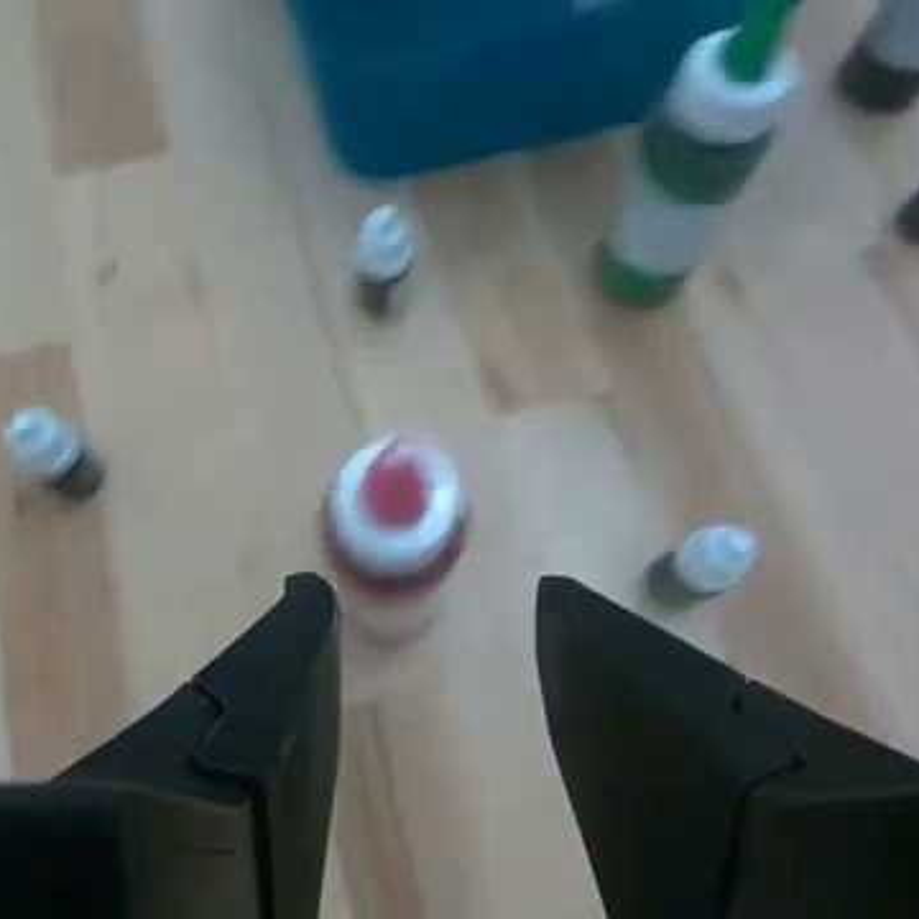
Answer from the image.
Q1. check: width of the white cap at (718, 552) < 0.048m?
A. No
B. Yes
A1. B.

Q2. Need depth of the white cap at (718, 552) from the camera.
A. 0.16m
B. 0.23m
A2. B.

